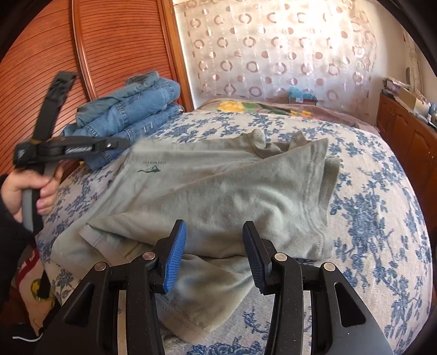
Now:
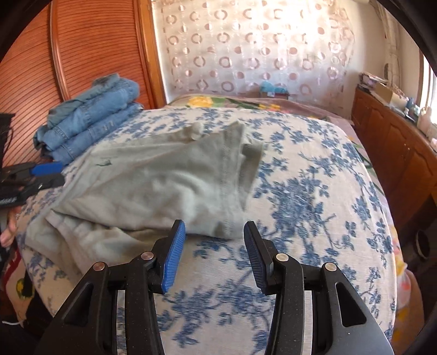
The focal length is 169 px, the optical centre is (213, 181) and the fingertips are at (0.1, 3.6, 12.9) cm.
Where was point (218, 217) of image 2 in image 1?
[311, 239]
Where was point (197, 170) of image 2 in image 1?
[281, 185]
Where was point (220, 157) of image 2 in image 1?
[306, 172]
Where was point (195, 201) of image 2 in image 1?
[284, 221]
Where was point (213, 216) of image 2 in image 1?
[306, 238]
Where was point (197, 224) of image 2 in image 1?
[293, 247]
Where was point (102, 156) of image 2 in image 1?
[146, 161]
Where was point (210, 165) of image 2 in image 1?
[296, 181]
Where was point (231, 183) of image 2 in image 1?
[312, 200]
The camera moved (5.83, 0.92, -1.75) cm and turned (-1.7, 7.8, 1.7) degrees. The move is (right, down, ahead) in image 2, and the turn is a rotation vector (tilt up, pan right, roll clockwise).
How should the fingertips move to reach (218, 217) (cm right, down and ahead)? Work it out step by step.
Same point in image 1: (311, 239)
Lens distortion: too large to triangulate
Depth: about 14.1 cm
Right of the camera = (x - centre x) * depth / focal length = (218 - 213) * 14.1 / 169 = 0.4 cm
Down from the camera = (y - centre y) * depth / focal length = (217 - 181) * 14.1 / 169 = 3.0 cm
From the fingertips = (right, down, depth) - fingertips = (0.4, 3.0, 14.1) - (0.1, 3.6, 12.9) = (0.3, -0.6, 1.2) cm
Is that point where the fingertips would close? maybe
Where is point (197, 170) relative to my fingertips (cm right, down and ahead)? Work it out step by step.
Same point in image 1: (281, 185)
Lens distortion: too large to triangulate
Depth: about 16.6 cm
Right of the camera = (x - centre x) * depth / focal length = (197 - 213) * 16.6 / 169 = -1.6 cm
Down from the camera = (y - centre y) * depth / focal length = (170 - 181) * 16.6 / 169 = -1.1 cm
From the fingertips = (right, down, depth) - fingertips = (-1.6, -1.1, 16.6) - (0.1, 3.6, 12.9) = (-1.7, -4.7, 3.7) cm
Is that point where the fingertips would close? no
